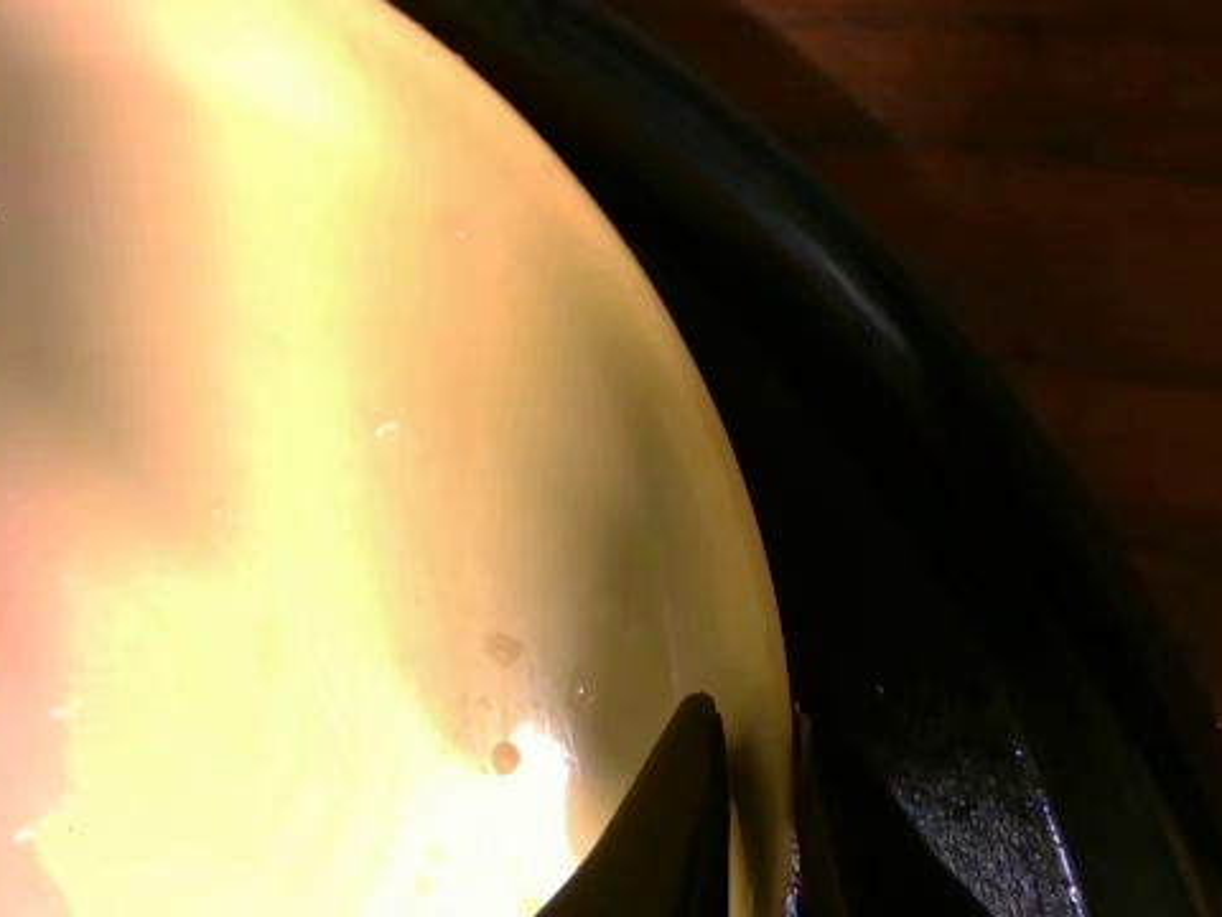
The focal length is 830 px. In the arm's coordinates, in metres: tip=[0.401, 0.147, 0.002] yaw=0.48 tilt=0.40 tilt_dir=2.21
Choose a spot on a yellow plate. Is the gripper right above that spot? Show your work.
Yellow plate: pixel (309, 510)
Going straight down, the gripper lands at: (731, 758)
Offset right in the image ≈ -0.055 m
Offset up in the image ≈ 0.027 m
Image right, in the arm's axes = (cos(yaw), sin(yaw)) = (cos(0.48), sin(0.48)) = (0.887, 0.462)
Image up, in the arm's axes = (-sin(yaw), cos(yaw)) = (-0.462, 0.887)
Move = offset right · image right + offset up · image up = -0.055 · (0.887, 0.462) + 0.027 · (-0.462, 0.887) = (-0.061, -0.001) m
New position = tip + move = (0.401, 0.147) + (-0.061, -0.001) = (0.340, 0.146) m
Length of the move = √((-0.061)² + (-0.001)²) = 0.061 m
Lined up (within 0.02 m)? 0.061 ≥ 0.02, so no
